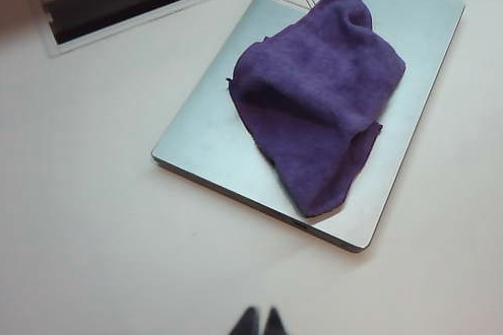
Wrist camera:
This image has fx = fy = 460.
(1) With the camera looking straight north, which compass direction, east or west, leads from the closed silver-grey laptop toward the crumpled violet-purple rag?
Solution: west
(2) If the closed silver-grey laptop were knocked straight sideways toward the closer of the photo's left and right edges, which edge would it head for, left or right?
Solution: right
